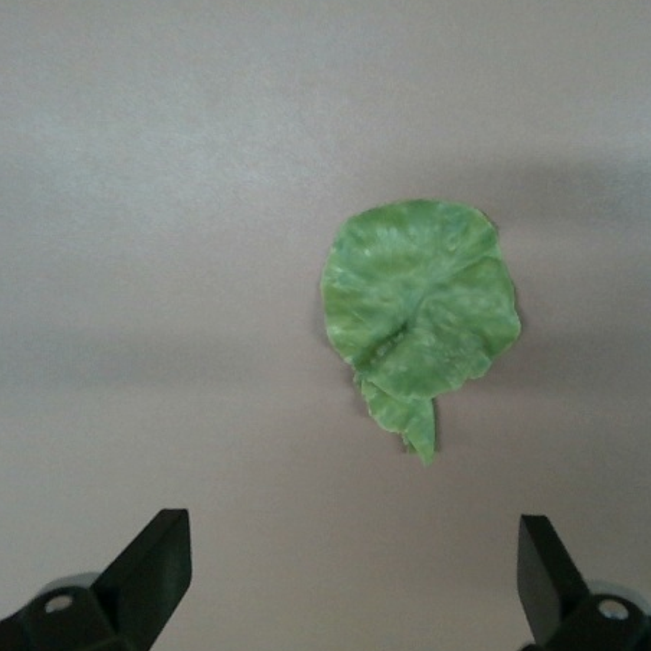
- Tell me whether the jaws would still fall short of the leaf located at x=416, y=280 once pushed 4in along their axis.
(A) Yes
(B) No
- (A) Yes
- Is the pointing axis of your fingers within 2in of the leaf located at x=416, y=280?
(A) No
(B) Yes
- (A) No
